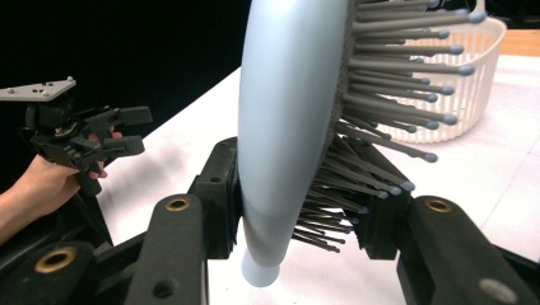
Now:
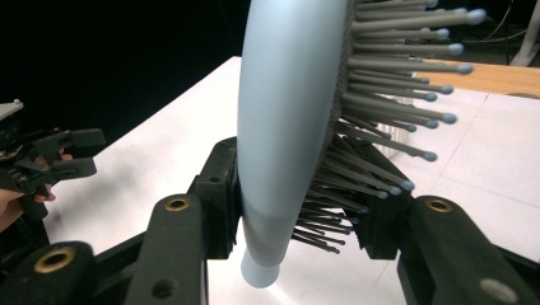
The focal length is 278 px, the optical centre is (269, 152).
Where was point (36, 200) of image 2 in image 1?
[90, 176]
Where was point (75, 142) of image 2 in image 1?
[124, 120]
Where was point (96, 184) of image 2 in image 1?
[144, 166]
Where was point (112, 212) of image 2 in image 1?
[160, 193]
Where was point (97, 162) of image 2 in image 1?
[145, 143]
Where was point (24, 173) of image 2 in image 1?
[78, 150]
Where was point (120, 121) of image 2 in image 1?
[161, 111]
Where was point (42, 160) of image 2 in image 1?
[95, 138]
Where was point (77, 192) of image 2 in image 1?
[126, 173]
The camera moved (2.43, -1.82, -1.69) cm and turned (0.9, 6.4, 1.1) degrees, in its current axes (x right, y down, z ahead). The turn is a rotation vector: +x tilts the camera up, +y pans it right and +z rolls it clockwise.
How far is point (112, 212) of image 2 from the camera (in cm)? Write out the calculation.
In image 1: (160, 193)
Lens distortion: small
Corrected for the turn = (160, 193) rotated by (-0.9, -6.4, -1.1) degrees = (123, 202)
Disparity in x = 123 - 112 = 11 px
Pixels from centre = 123 - 269 = -146 px
Depth = (focal length · move right - pixels from centre · move ahead) / disparity = (278 · 2.43 - (-146) · (-1.69)) / 11 = (675.54 - 246.74) / 11 = 428.8 / 11 = 39.0 cm
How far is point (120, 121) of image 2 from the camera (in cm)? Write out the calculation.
In image 1: (161, 111)
Lens distortion: small
Corrected for the turn = (161, 111) rotated by (-0.9, -6.4, -1.1) degrees = (123, 116)
Disparity in y = 116 - 121 = -5 px, too small to triangulate
Depth ≈ 111.4 cm
